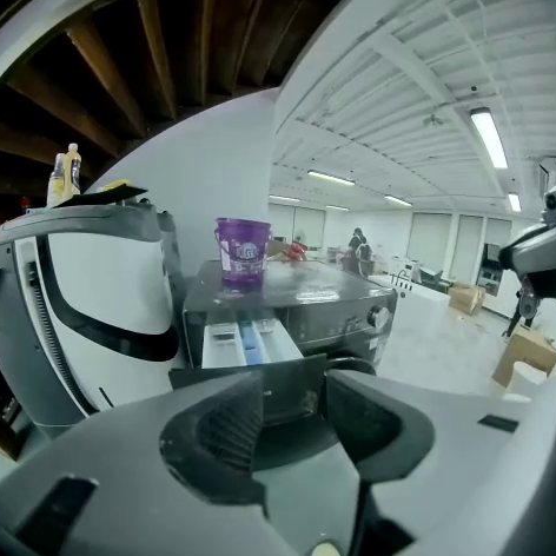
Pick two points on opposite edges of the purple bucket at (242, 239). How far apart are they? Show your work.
True span ≈ 13.7 cm
Edges: (220, 250), (265, 257)
Apparent span = √((265 − 220)² + (257 − 250)²) = 46 px
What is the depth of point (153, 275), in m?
0.481
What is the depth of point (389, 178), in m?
3.689
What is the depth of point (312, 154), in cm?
323.6
